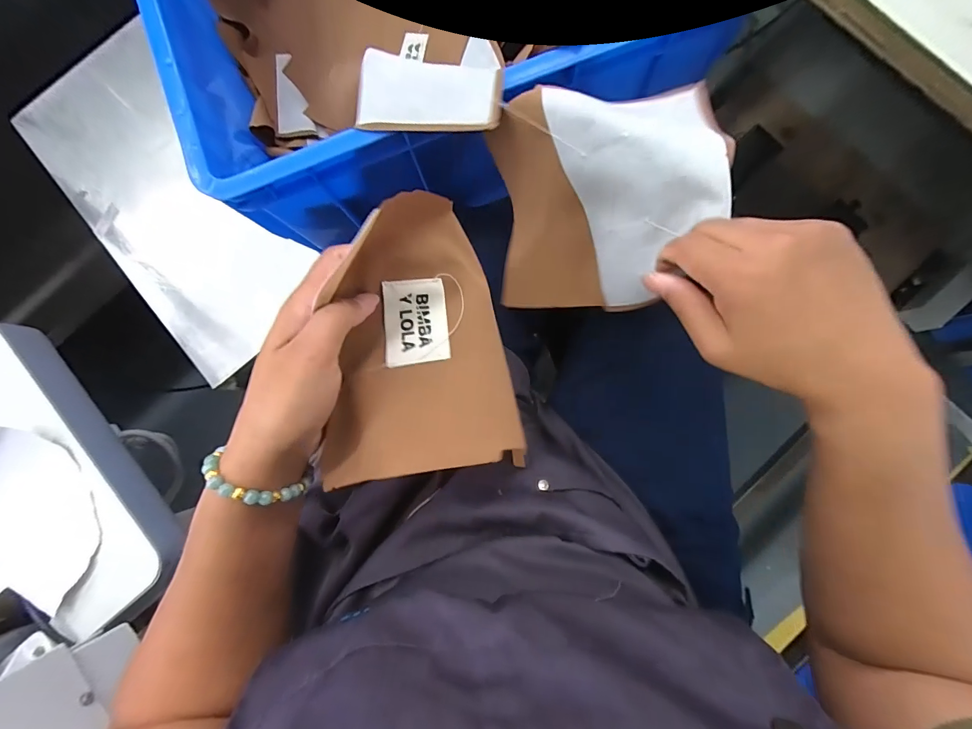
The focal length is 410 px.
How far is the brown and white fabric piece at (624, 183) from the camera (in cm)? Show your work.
Edge pixels: (487, 146), (731, 146)
Actual span ≈ 19.7 cm
Span in the image = 731 - 487 = 244 px
Distance = focal length · actual span / span in the image = 410 · 19.7 / 244 = 33.1 cm
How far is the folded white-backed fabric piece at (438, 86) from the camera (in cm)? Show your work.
Edge pixels: (359, 88), (500, 105)
Actual span ≈ 11.9 cm
Span in the image = √((500 - 359)² + (105 - 88)²) = 142 px
Distance = focal length · actual span / span in the image = 410 · 11.9 / 142 = 34.4 cm
